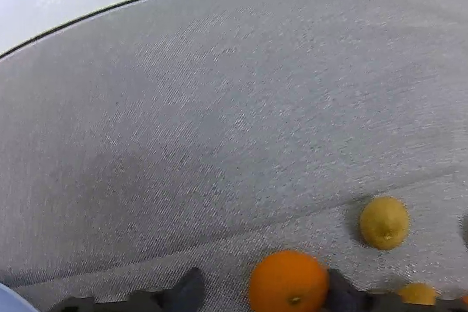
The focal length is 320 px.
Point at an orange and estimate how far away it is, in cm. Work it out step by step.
Pixel: (289, 284)
Opposite edges: (251, 276), (322, 305)
Apparent size = √((322 - 251)² + (305 - 276)²) = 77 px
Actual size ≈ 3.3 cm
Depth = focal length · actual size / apparent size = 320 · 3.3 / 77 = 13.7 cm
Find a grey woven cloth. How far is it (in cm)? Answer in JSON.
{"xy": [211, 127], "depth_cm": 17.5}
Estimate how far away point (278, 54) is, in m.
0.19
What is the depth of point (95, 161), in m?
0.17
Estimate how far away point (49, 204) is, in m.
0.16
